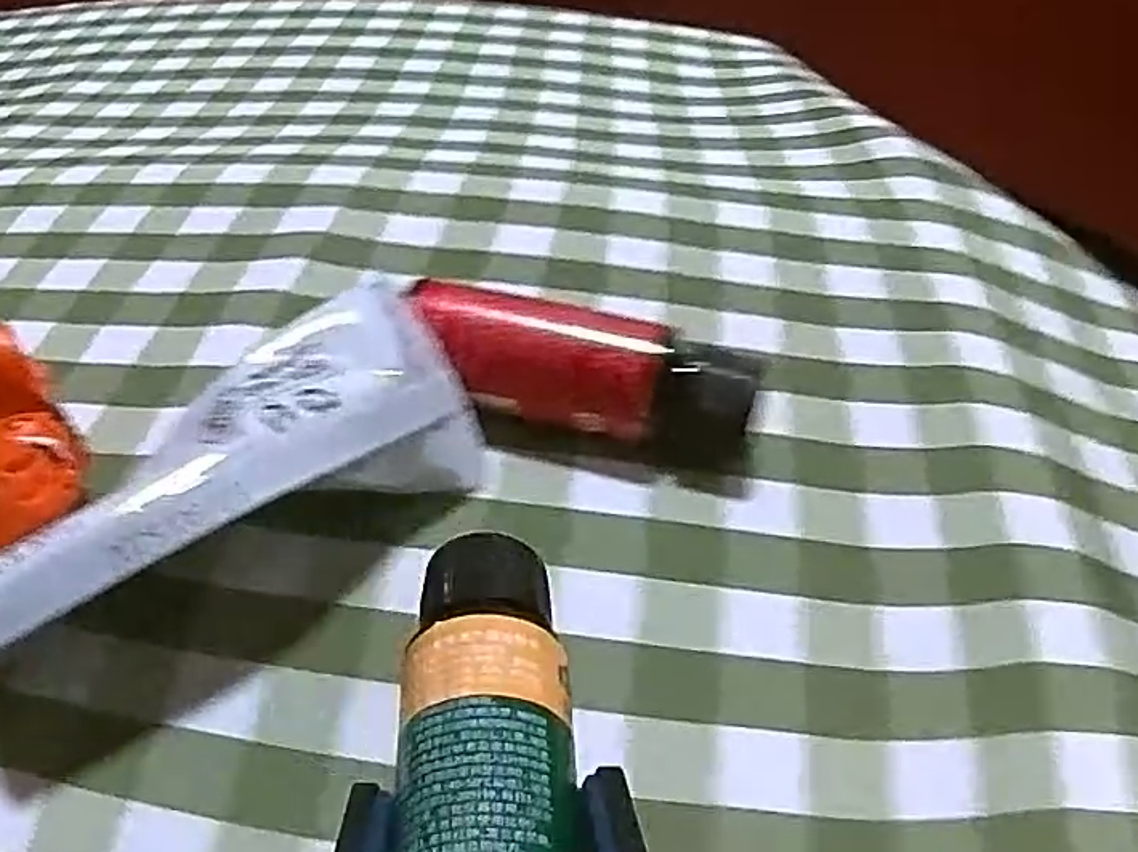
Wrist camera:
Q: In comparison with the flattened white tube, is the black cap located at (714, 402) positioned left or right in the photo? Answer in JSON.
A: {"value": "right"}
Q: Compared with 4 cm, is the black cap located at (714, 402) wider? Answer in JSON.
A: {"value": false}
